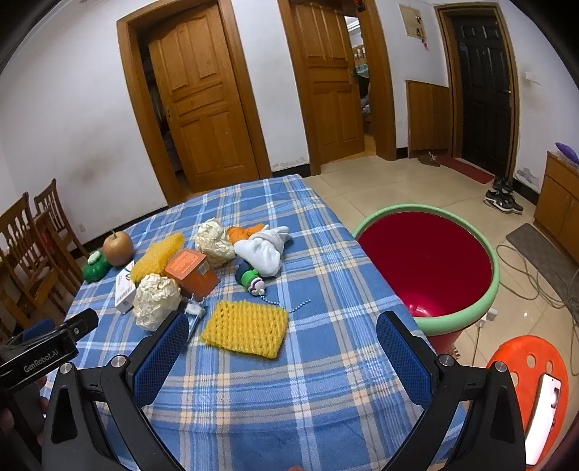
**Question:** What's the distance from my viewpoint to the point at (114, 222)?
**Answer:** 175.2 cm

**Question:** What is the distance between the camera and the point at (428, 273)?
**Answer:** 39.8 cm

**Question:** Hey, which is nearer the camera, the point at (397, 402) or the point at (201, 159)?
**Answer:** The point at (397, 402)

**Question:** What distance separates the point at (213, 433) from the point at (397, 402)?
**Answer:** 15.2 cm

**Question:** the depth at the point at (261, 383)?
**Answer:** 16.8 cm

